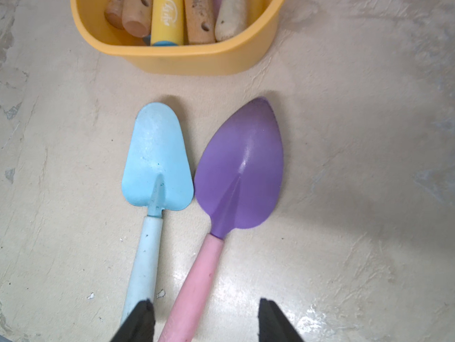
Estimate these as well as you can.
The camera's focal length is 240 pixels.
measured fingertip distance to the light blue shovel located at x=157, y=185 - 0.150 meters
fingers-to-wooden handle located at x=136, y=17 vertical offset, tool frame - up by 0.109 meters
Aim at the pink handle located at x=178, y=331 image vertical direction - down
fingertips → the purple shovel located at x=238, y=178 - 0.130 meters
the wooden handle located at x=136, y=17 L/R of the gripper - left
the wooden handle located at x=136, y=17 forward offset from fingertips along the approach axis - 0.158 meters
the pink handle located at x=178, y=331 lateral offset from the jaws - left by 0.021 meters
